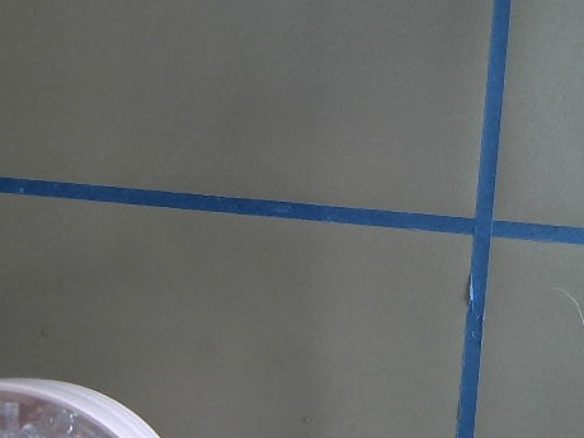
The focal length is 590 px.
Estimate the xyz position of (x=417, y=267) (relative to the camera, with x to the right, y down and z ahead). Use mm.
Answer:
(76, 29, 354)

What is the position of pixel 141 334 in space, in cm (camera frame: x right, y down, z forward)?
(-9.3, 7.2, 36.9)

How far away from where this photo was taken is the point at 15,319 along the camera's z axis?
0.38m

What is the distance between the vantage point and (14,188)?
0.38 meters

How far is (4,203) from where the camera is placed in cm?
37.8

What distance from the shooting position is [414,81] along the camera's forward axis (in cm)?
35.4

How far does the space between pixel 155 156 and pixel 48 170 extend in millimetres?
70

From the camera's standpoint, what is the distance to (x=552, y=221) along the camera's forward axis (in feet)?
1.14

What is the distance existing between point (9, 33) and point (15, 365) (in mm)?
212

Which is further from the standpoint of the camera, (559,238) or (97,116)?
(97,116)

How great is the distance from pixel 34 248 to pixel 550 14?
350mm

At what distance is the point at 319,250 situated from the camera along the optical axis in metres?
0.36

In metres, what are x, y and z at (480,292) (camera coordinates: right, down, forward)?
(0.113, 0.044, 0.350)

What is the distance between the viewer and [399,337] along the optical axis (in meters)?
0.35

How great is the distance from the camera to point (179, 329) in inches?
14.45

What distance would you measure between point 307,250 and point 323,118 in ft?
0.27

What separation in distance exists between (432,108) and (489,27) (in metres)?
0.06

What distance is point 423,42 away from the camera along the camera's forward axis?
0.35 meters

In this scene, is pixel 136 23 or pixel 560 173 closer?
pixel 560 173

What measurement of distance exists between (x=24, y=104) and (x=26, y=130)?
16 mm
